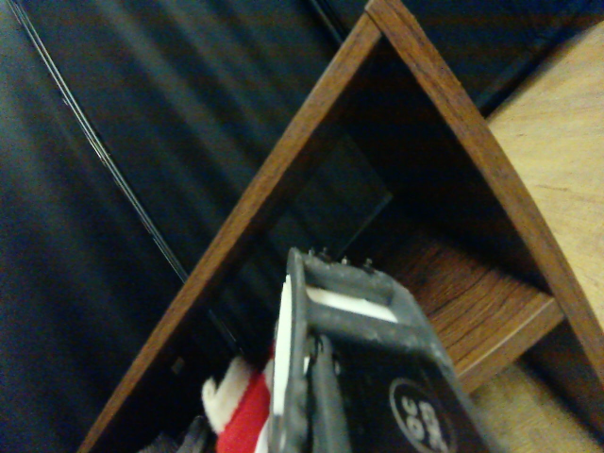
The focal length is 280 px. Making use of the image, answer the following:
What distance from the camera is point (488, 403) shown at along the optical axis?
26.8cm

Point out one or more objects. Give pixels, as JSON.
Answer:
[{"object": "red shoe", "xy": [241, 415]}]
